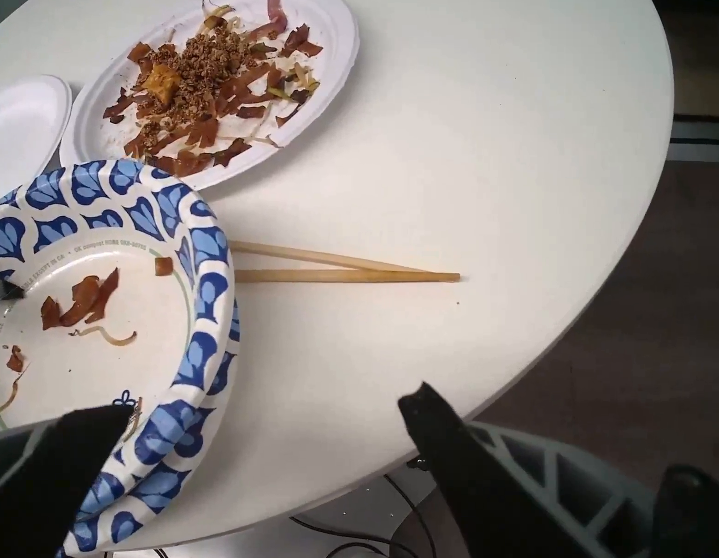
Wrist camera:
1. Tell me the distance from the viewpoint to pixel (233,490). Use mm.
196
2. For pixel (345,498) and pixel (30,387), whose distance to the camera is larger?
pixel (345,498)
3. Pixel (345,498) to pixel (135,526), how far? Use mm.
724
